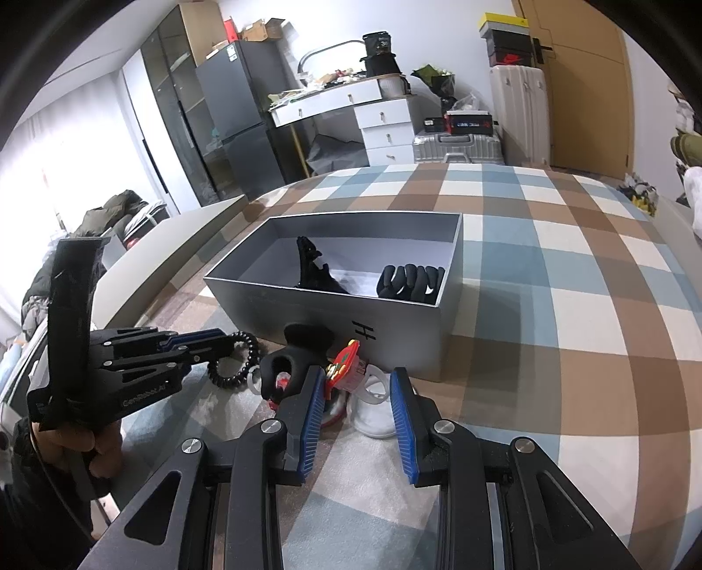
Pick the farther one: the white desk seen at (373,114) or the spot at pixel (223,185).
the spot at pixel (223,185)
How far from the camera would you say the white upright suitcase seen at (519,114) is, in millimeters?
993 mm
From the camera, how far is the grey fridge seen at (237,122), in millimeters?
1574 mm
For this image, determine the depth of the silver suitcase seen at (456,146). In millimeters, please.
1133 mm
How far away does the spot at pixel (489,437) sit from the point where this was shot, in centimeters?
12.2 cm
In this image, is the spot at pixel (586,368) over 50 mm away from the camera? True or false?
true
